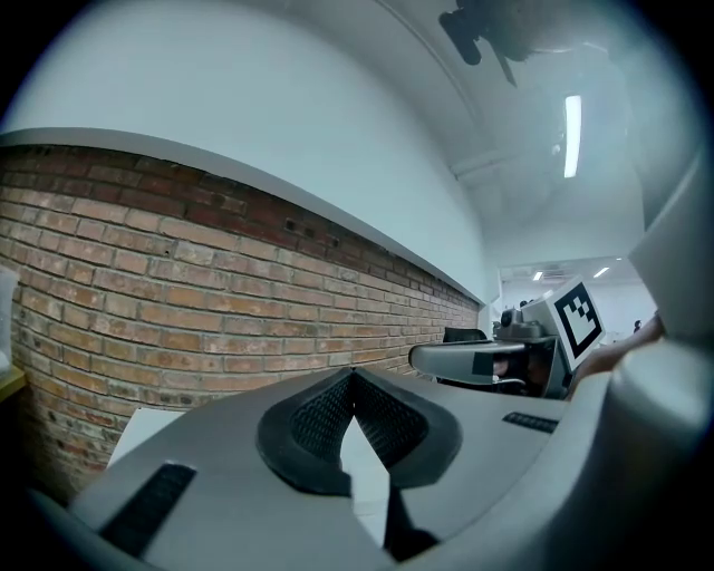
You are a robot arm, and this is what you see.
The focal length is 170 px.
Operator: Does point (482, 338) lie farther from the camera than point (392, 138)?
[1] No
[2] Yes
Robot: [2] Yes
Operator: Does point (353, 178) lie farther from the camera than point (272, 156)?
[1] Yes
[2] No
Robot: [1] Yes
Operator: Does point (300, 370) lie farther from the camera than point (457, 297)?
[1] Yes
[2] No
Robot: [2] No
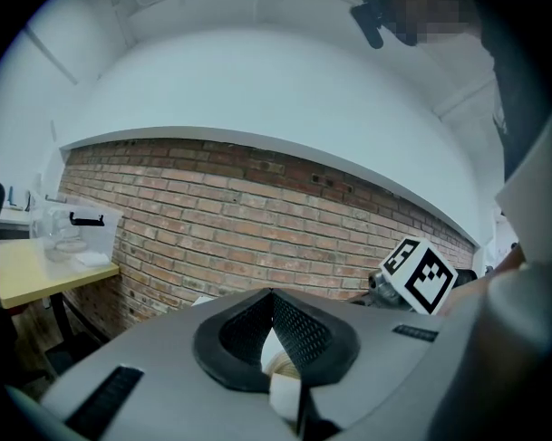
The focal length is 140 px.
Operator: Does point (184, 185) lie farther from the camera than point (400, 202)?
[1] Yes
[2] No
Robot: [2] No
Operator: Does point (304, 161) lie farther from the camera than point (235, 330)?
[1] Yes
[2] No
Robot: [1] Yes
